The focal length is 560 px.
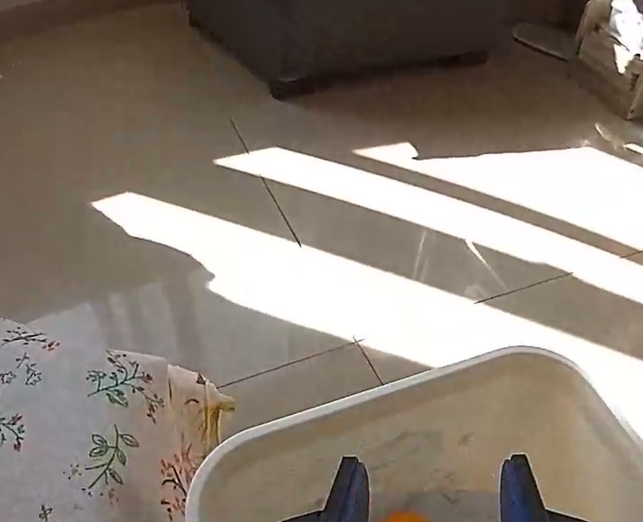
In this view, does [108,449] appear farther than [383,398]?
No

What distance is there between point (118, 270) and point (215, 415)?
0.40m

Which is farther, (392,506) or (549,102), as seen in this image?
(549,102)

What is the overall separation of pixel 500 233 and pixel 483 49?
2.023ft

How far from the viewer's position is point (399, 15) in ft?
3.29

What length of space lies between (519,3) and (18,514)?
5.655 feet

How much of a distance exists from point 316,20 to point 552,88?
600 millimetres

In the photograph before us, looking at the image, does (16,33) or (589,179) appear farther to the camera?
(16,33)

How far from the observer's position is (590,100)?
3.847ft

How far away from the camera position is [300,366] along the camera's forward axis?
581mm

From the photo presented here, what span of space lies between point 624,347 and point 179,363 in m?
0.53

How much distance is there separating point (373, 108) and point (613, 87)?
0.60 metres

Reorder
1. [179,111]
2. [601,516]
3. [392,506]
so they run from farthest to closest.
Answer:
[179,111] > [392,506] > [601,516]

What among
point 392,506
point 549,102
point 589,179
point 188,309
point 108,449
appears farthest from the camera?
point 549,102

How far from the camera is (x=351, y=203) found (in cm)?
79.2

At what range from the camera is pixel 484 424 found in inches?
12.06

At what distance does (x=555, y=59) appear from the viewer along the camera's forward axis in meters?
1.34

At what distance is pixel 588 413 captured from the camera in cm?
26.2

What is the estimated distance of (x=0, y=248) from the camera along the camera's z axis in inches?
27.88

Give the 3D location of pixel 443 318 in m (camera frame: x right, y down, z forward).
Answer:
(0.142, 0.067, 0.638)

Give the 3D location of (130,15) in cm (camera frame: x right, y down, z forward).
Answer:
(-55.6, -68.6, 138.7)

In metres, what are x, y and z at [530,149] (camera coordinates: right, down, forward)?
(0.372, -0.213, 0.954)

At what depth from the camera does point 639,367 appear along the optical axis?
59.2cm
